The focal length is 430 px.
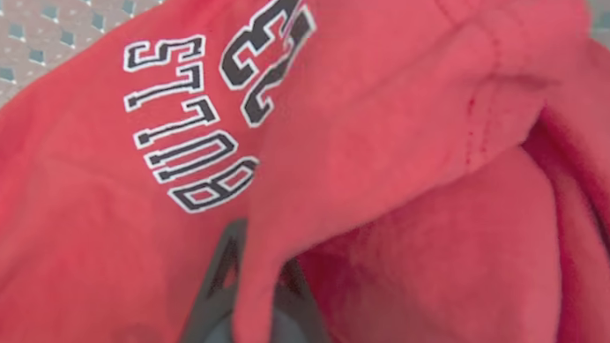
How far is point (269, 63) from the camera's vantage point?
0.390 ft

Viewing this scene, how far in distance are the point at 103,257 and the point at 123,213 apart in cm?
1.4

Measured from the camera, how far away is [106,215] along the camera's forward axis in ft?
0.40

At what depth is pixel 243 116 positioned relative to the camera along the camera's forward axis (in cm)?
12.3

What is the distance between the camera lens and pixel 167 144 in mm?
127

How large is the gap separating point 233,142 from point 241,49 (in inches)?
1.05

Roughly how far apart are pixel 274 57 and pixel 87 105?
0.06 meters

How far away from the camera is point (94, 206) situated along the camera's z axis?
12.2 centimetres

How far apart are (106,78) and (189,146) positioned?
1.54 inches

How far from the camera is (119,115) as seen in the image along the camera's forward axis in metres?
0.13

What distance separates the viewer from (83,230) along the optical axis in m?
0.12

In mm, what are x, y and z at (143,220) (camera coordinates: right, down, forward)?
(-47, 14, 122)

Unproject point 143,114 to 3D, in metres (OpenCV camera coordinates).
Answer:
(-0.050, -0.018, 0.131)

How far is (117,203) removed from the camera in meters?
0.12

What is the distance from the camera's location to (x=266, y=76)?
12.0 cm

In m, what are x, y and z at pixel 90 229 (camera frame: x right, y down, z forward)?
(-0.063, 0.017, 0.122)

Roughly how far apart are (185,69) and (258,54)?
0.089ft
